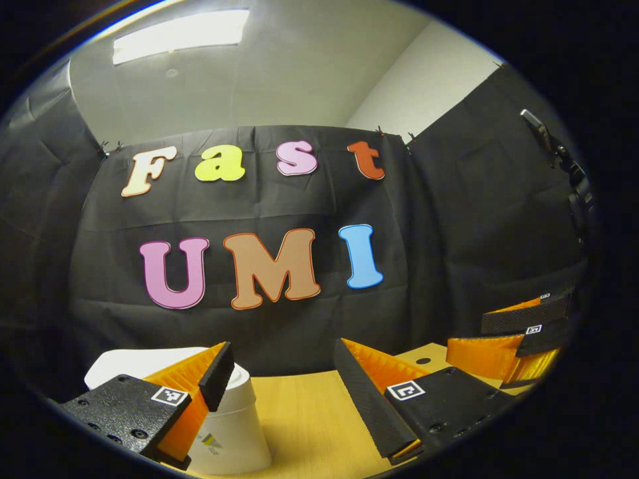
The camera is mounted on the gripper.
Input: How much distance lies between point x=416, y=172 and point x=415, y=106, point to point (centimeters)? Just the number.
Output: 75.1
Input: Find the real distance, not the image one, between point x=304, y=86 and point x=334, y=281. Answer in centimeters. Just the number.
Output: 203.4
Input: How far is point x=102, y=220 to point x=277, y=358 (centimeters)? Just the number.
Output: 100.6
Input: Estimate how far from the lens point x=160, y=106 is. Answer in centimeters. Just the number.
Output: 122.6
